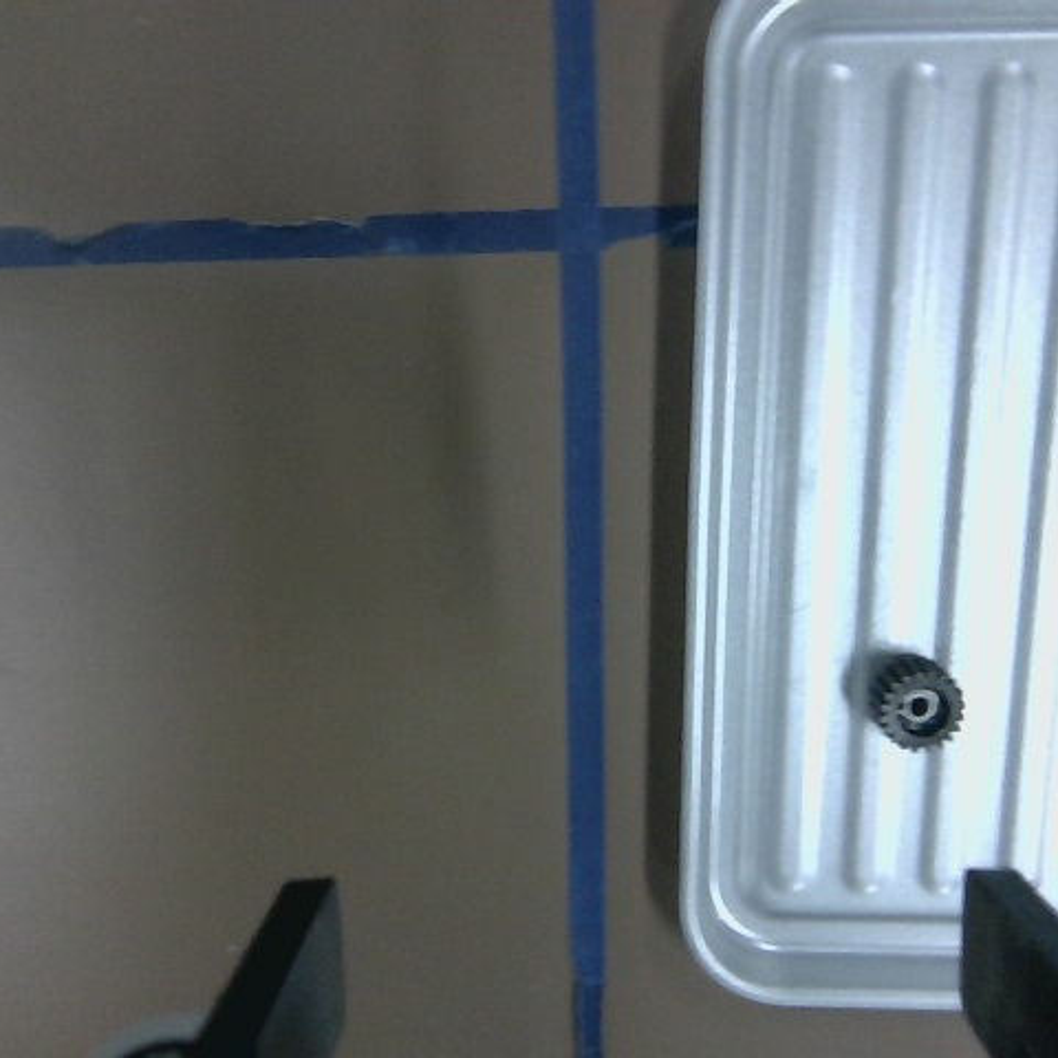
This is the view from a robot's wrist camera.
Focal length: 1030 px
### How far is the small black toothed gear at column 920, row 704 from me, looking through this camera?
The small black toothed gear at column 920, row 704 appears at a camera distance of 0.254 meters.

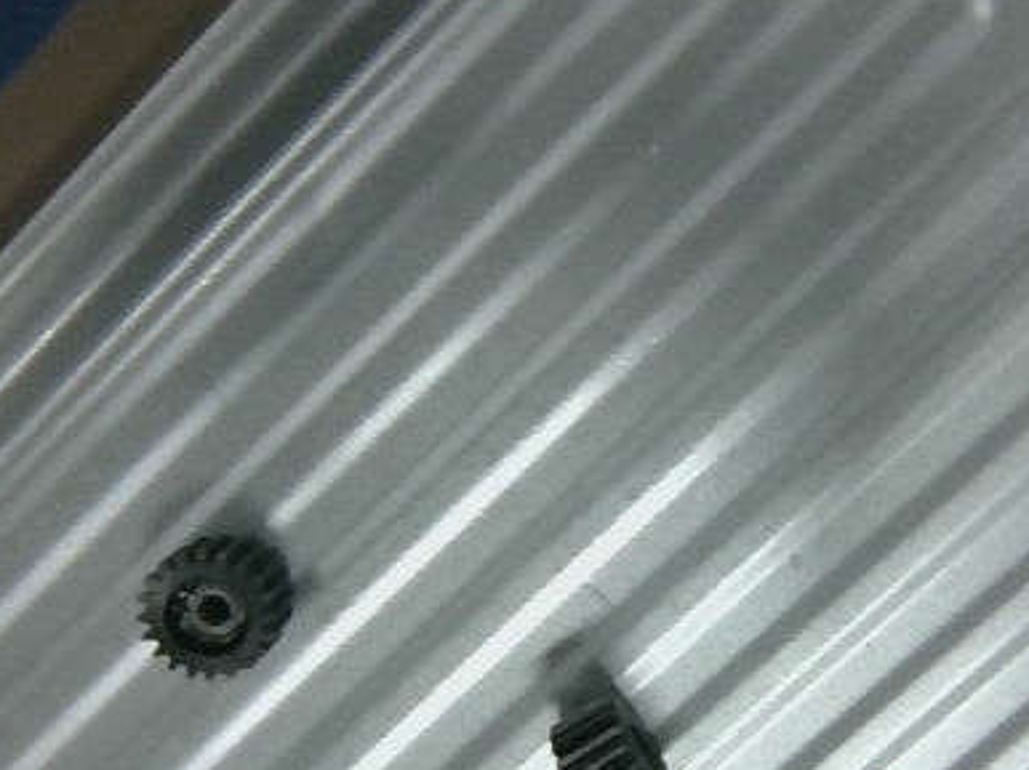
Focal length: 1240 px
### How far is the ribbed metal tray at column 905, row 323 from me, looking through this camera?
The ribbed metal tray at column 905, row 323 appears at a camera distance of 0.196 meters.

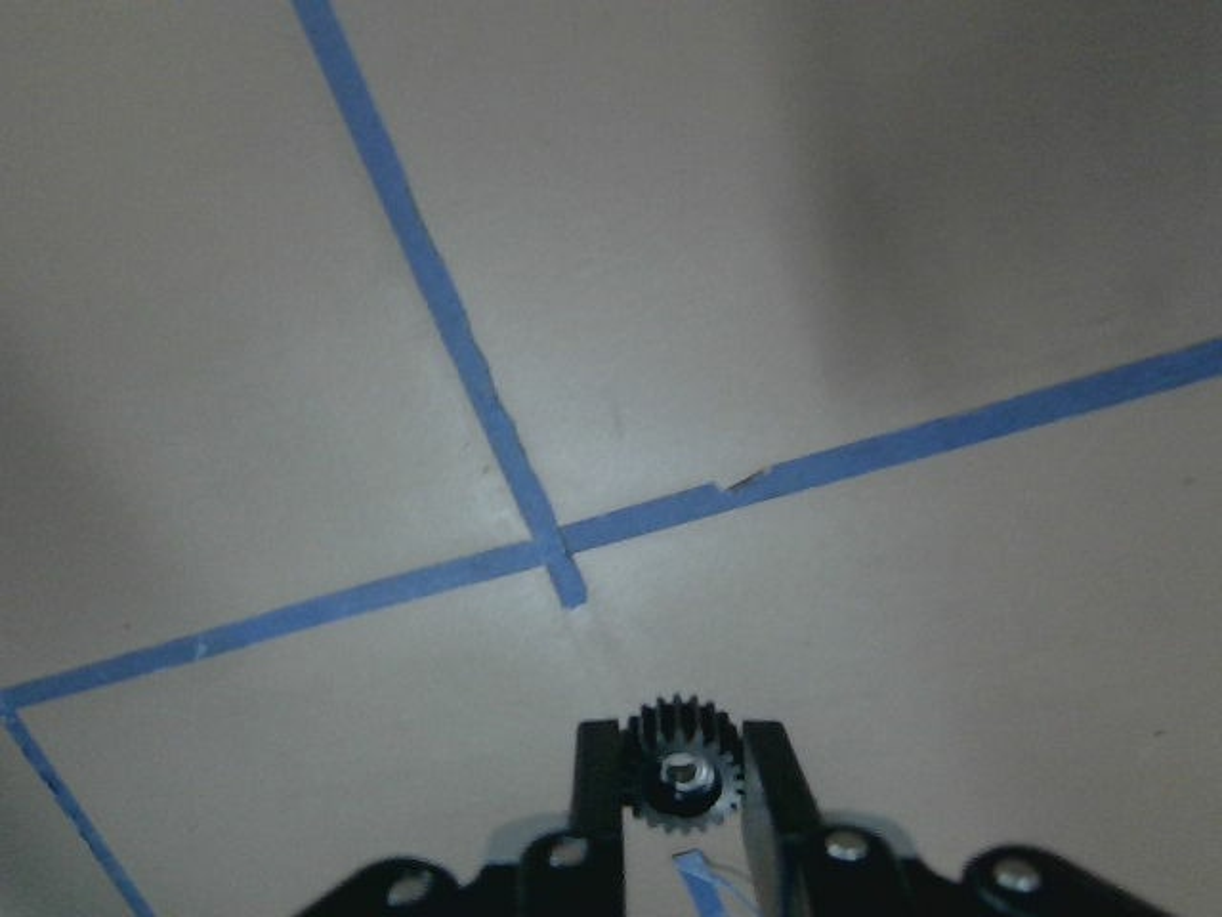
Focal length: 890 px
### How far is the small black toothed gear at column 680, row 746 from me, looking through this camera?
The small black toothed gear at column 680, row 746 appears at a camera distance of 0.147 meters.

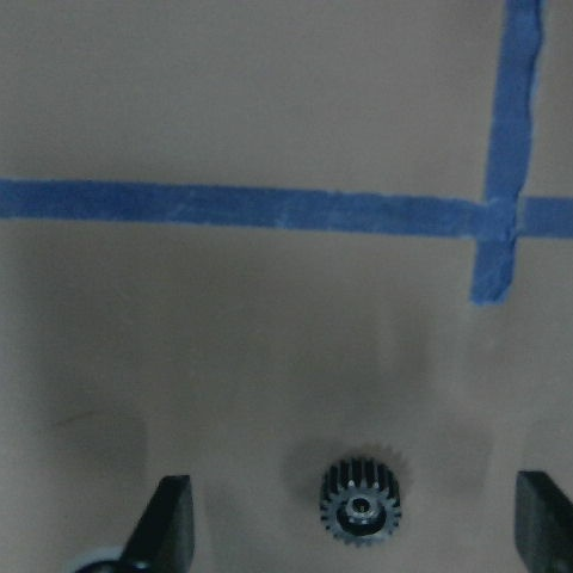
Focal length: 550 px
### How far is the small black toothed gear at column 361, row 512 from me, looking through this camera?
The small black toothed gear at column 361, row 512 appears at a camera distance of 0.152 meters.

